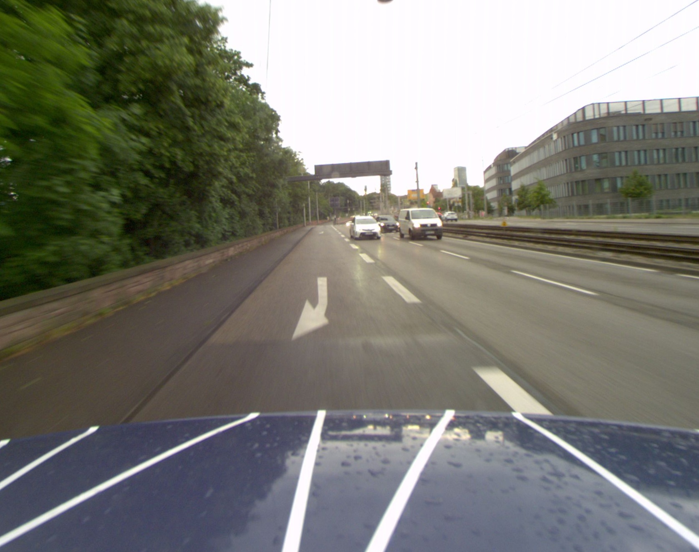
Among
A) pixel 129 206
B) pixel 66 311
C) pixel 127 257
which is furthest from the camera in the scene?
pixel 127 257

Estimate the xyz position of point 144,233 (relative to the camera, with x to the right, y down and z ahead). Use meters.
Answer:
(-5.98, -1.22, 10.47)

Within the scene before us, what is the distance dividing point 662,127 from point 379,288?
67.0 m

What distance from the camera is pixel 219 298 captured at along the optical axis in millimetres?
7816

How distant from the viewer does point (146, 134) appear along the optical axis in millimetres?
9213

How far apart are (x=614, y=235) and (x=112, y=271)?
71.6ft

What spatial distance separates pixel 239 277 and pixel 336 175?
2744cm

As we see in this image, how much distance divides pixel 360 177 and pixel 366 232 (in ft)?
42.4

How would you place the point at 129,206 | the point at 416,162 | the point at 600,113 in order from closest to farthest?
the point at 129,206, the point at 416,162, the point at 600,113

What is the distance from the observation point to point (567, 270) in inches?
429

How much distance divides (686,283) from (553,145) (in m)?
65.3

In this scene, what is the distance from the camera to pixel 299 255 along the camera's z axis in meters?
16.9

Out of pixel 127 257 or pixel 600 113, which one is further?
pixel 600 113

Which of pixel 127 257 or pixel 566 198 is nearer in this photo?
pixel 127 257

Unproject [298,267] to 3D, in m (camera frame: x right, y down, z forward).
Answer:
(-1.83, -0.33, 12.97)

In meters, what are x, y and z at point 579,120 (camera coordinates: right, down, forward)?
(33.95, -23.30, 56.67)

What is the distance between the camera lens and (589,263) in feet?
38.9

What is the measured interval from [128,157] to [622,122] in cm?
6690

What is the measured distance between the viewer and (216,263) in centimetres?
1247

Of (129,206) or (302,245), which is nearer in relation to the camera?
(129,206)

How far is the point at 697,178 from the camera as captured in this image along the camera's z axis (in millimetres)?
56809

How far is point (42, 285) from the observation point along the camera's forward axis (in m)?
7.01

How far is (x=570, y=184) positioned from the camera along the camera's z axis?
198 ft
